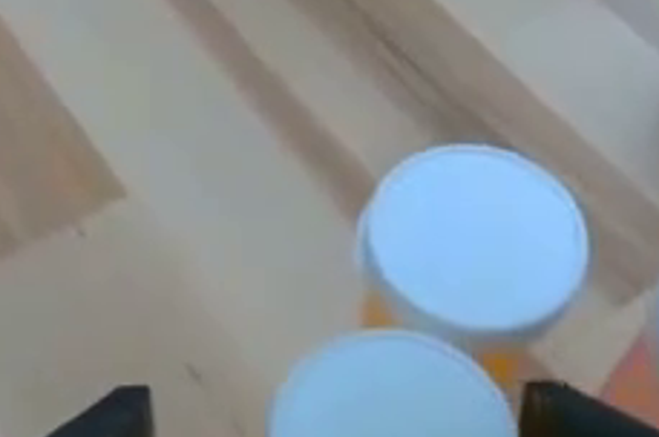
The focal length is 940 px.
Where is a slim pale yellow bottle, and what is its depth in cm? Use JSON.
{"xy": [467, 228], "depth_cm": 11.0}
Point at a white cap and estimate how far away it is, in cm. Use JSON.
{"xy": [392, 432], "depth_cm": 9.7}
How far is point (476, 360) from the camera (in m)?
0.11
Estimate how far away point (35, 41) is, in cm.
21.1
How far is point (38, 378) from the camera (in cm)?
16.6
